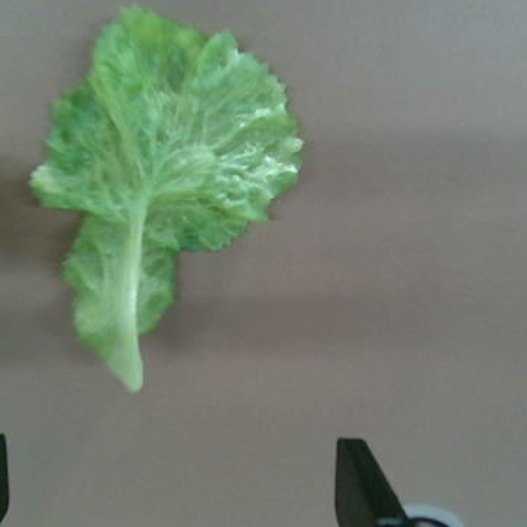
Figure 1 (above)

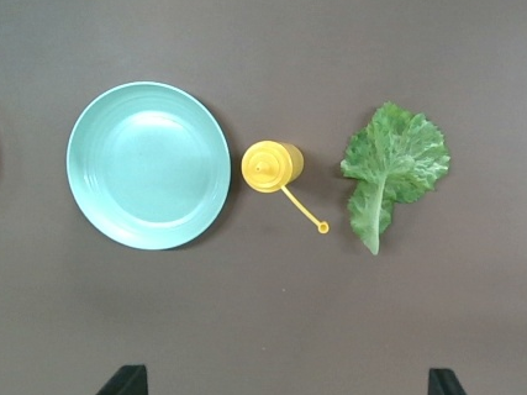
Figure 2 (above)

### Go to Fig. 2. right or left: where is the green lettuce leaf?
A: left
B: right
B

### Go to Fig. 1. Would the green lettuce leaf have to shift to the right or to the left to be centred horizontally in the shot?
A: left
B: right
B

